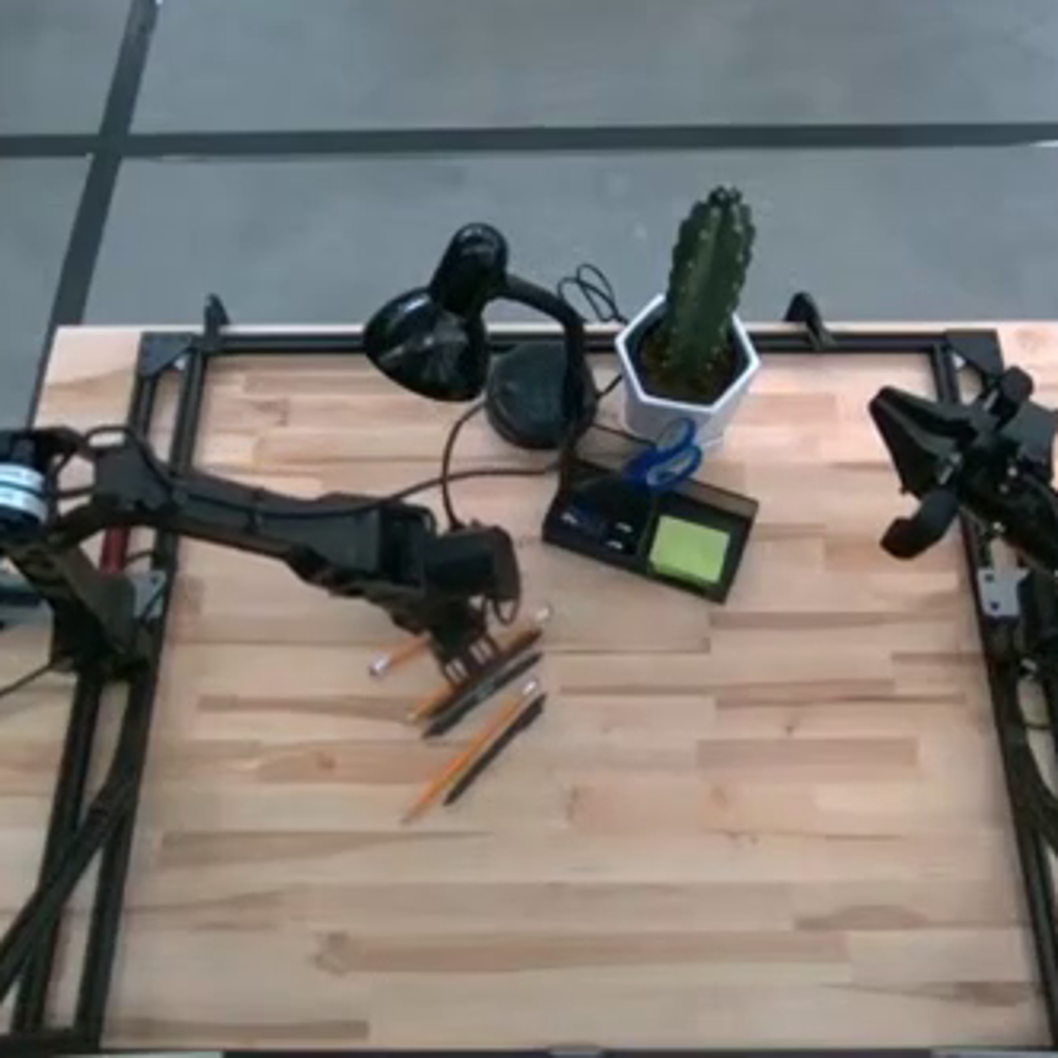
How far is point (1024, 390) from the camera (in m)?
0.800
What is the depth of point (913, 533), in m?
0.741
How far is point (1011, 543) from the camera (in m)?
0.779
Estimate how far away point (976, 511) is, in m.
0.779
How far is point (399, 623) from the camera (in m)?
0.896
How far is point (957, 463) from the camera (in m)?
0.791
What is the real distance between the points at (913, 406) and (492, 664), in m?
0.416
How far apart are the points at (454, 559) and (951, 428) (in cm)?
40.5
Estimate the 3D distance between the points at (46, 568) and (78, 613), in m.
0.108
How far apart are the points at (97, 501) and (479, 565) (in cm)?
28.9
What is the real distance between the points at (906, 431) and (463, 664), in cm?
42.6
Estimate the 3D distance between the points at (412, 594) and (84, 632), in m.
0.314
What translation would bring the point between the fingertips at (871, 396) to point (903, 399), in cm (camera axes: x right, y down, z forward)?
2.3, 0.3, -0.7
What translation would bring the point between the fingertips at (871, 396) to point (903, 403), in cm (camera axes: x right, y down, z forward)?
2.3, 0.6, -0.6
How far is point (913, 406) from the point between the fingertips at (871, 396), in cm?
3.2
